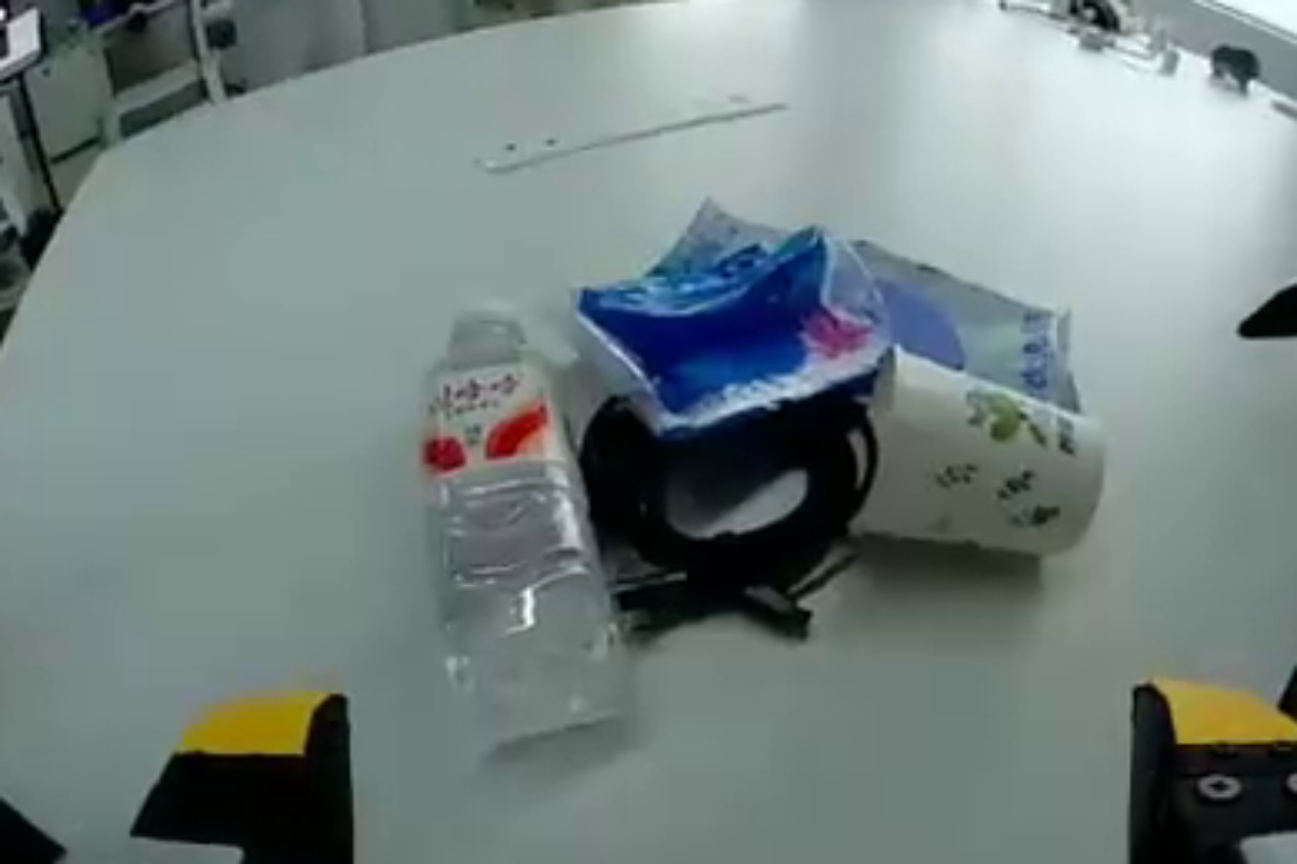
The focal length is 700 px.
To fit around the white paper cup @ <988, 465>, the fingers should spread 5.2 cm.
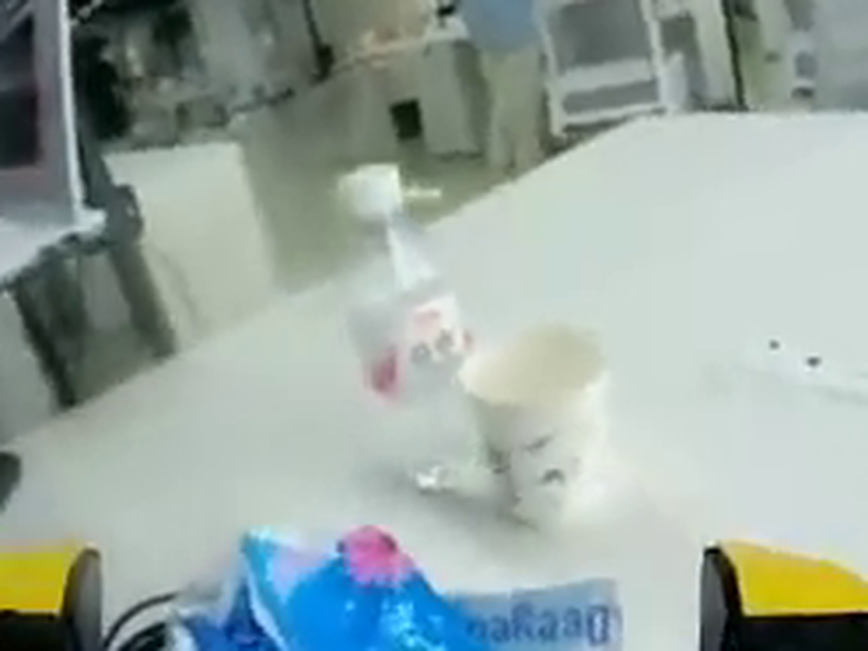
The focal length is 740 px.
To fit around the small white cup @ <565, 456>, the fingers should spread 5.9 cm.
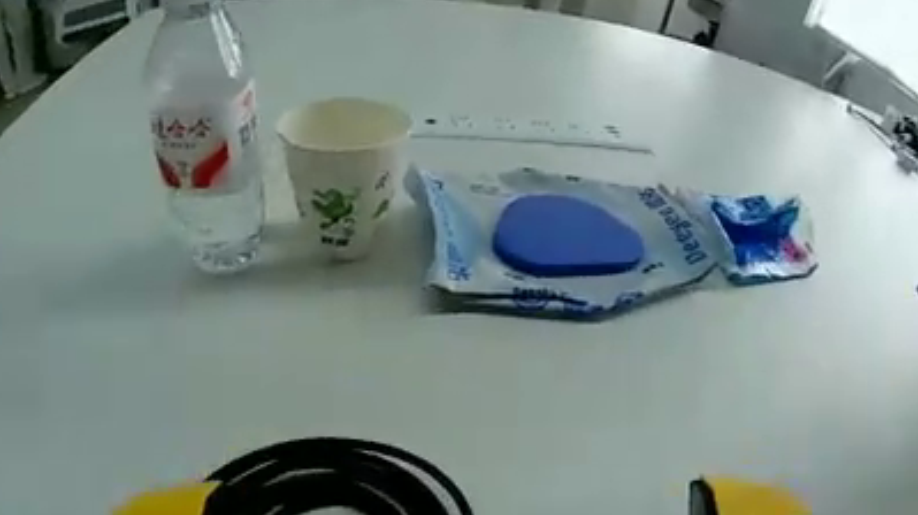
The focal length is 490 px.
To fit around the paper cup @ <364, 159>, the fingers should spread 5.9 cm.
